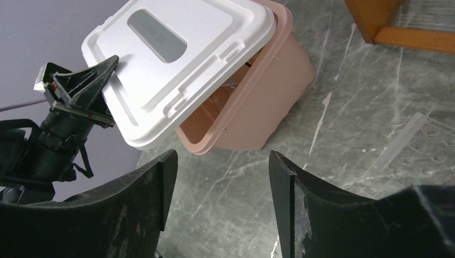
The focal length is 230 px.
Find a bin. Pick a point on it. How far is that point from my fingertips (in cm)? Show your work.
Where the fingertips would meet: pixel (222, 157), depth: about 14.9 cm
Bin: pixel (258, 102), depth: about 30.8 cm
Forward = object depth - fingertip depth = 30.8 - 14.9 = 15.9 cm
Right of the fingertips: about 4.1 cm
Down from the fingertips: about -5.2 cm
Total distance = sqrt(forward^2 + right^2 + down^2) = sqrt(15.9^2 + 4.1^2 + (-5.2)^2) = 17.2 cm
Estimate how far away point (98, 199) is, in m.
0.07
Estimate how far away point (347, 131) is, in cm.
32.2
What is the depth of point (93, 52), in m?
0.35
